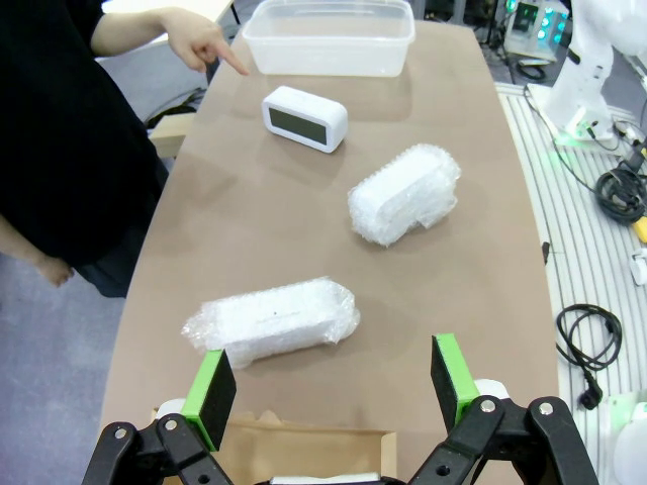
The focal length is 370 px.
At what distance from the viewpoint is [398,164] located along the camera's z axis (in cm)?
46.3

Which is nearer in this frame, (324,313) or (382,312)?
(324,313)

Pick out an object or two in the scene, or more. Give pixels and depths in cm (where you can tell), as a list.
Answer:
- clear plastic tub [329, 37]
- slim bubble-wrapped roll [274, 321]: 37.1 cm
- open brown cardboard box [294, 460]: 37.0 cm
- bare white clock [304, 118]: 53.8 cm

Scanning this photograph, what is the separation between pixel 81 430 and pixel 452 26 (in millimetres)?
2013

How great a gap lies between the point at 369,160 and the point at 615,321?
55.0 cm

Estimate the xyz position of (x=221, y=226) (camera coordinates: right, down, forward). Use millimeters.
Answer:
(-155, -33, 524)

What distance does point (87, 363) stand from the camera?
4.518ft

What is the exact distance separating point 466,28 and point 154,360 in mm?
990

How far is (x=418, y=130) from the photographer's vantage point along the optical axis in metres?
0.60

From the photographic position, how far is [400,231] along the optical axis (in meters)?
0.47

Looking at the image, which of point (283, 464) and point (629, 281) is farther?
point (629, 281)

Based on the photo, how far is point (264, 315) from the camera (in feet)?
1.23

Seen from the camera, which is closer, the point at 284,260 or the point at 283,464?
the point at 283,464

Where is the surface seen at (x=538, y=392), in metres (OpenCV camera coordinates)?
(0.265, 0.180, 0.385)

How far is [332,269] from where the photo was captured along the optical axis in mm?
484

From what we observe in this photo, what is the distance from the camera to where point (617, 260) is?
0.61 meters

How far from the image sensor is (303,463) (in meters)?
0.37

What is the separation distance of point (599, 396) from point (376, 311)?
0.42 metres
